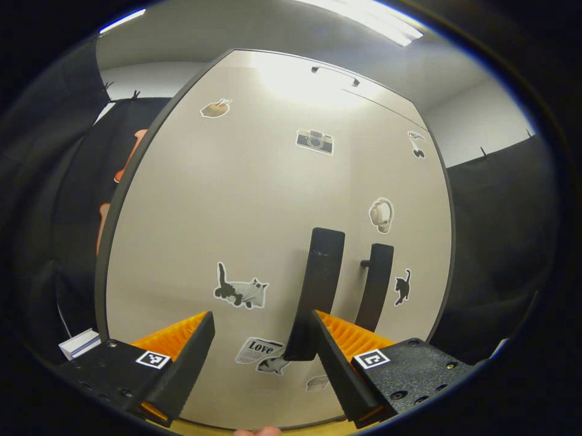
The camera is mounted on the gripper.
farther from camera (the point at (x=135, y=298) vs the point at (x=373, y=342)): the point at (x=135, y=298)
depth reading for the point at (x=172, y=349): 3 in
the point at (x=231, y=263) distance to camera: 7 in
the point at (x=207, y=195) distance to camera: 8 in
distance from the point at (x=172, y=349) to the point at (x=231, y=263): 5 in
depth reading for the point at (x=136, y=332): 5 in
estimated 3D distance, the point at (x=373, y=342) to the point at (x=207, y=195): 9 in
